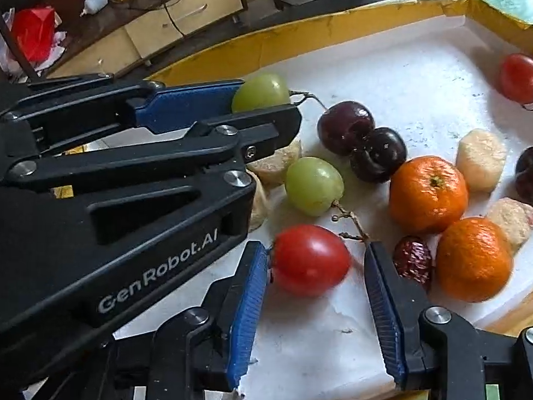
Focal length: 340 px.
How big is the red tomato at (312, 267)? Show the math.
True span ≈ 2.7 cm
Edges: (312, 224), (312, 296)
Span in pixels = 296 − 224 = 72 px
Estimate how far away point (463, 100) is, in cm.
19.3
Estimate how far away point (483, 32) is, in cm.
21.4
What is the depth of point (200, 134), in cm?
10.4
